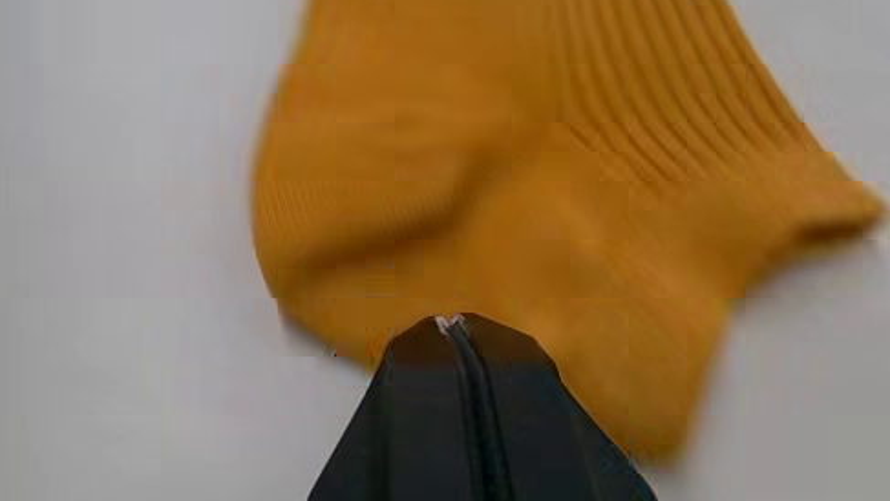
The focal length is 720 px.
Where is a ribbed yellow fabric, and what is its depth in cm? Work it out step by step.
Pixel: (530, 130)
Edges: (285, 74), (858, 183)
Apparent span = sqrt((858 - 285)**2 + (183 - 74)**2) = 583 px
True span ~ 9.5 cm
Depth = focal length * true span / apparent span = 720 * 9.5 / 583 = 11.7 cm
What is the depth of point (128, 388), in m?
0.098
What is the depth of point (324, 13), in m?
0.129
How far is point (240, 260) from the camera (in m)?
0.107
